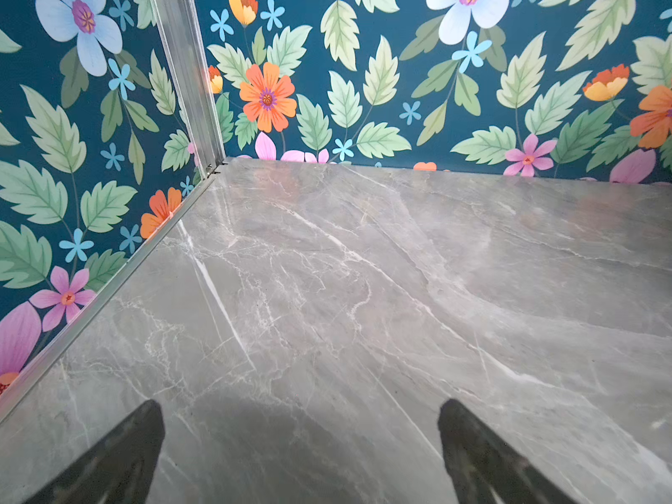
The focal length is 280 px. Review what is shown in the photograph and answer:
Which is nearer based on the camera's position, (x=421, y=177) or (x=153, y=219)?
(x=153, y=219)

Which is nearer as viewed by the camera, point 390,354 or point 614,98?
point 390,354

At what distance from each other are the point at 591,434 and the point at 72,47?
18.82 inches

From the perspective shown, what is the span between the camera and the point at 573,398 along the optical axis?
0.626 ft

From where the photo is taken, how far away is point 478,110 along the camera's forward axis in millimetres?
388

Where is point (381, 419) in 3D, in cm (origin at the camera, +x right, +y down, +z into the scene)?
(2.7, 9.5, 17.3)

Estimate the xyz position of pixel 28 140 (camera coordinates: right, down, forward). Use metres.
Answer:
(-0.257, -0.088, 0.209)

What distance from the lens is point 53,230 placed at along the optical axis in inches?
9.16

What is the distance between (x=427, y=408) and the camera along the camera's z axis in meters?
0.18

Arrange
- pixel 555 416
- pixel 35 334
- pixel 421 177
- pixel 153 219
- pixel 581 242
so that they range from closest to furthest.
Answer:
1. pixel 555 416
2. pixel 35 334
3. pixel 581 242
4. pixel 153 219
5. pixel 421 177

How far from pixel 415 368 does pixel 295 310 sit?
9.7 cm

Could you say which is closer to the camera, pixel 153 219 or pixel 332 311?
pixel 332 311

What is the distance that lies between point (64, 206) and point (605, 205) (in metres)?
0.59

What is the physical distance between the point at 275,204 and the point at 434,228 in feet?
0.61

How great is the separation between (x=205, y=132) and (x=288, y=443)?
1.370 feet

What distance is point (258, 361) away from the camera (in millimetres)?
195

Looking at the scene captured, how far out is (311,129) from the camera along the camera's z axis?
426mm

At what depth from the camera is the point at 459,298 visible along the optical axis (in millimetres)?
246

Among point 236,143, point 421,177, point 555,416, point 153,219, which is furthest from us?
point 236,143

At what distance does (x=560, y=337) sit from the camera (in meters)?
0.22

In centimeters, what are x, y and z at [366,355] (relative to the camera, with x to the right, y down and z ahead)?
(2.0, 6.9, 20.2)

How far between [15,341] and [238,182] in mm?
279

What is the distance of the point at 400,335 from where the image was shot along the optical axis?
216 millimetres
